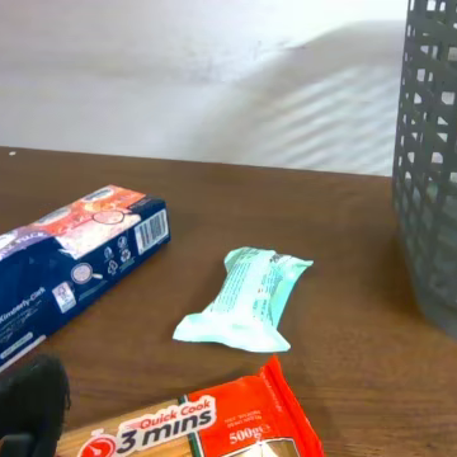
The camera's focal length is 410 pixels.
From the tips of the fingers, how far is it to the pale teal bar wrapper at (239, 319)?
[A] 0.42 meters
[B] 0.21 meters

[B] 0.21 meters

